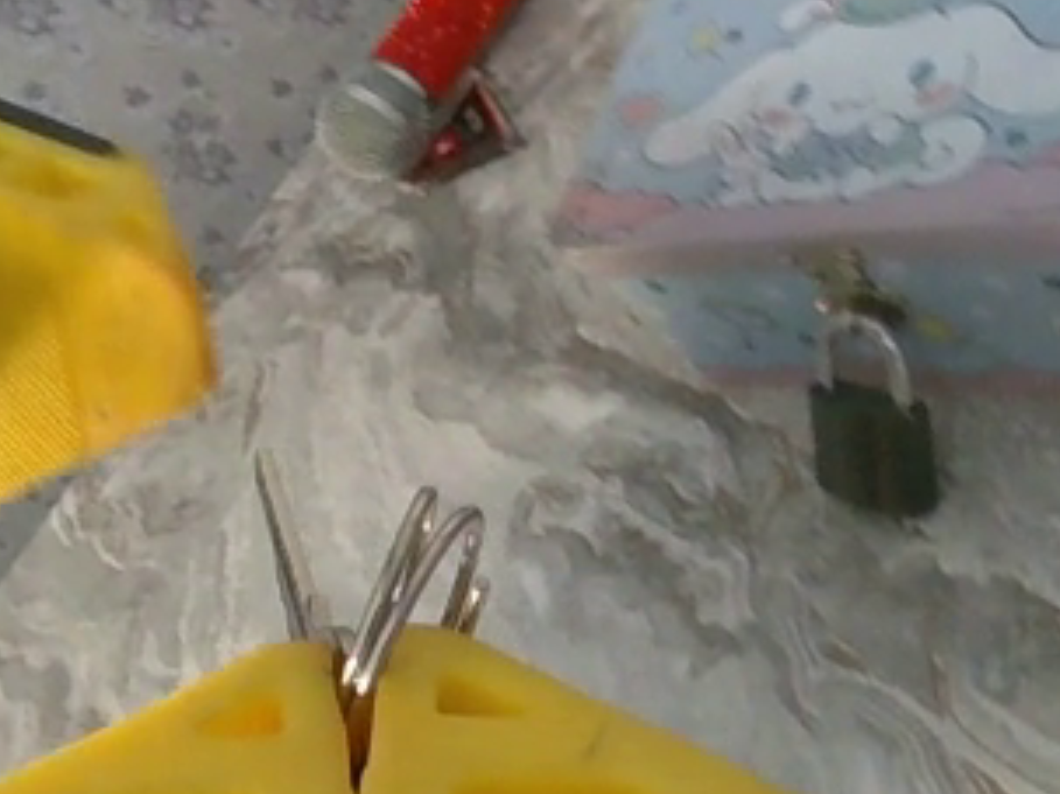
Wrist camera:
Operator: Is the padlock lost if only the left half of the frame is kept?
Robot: Yes
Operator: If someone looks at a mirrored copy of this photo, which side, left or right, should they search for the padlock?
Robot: Left
